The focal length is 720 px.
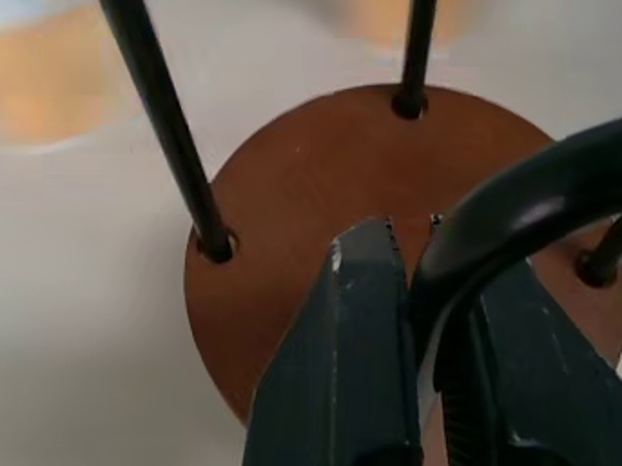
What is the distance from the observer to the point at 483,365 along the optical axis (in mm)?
66

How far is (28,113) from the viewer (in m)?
0.28

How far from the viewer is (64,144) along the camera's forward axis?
11.68 inches

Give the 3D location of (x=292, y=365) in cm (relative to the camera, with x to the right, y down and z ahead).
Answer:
(-0.2, 1.2, 6.9)

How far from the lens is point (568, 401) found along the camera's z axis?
0.06 metres

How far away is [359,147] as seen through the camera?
0.449 feet

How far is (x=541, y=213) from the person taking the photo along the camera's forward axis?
5.9cm

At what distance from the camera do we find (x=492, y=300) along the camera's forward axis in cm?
7.2

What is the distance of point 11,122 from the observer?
0.28 metres

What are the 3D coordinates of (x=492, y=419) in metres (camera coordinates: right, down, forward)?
(0.016, 0.016, 0.063)

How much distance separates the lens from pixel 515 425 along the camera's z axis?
2.41 inches

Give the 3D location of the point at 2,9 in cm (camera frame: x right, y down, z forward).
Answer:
(-10.5, -7.7, 24.2)
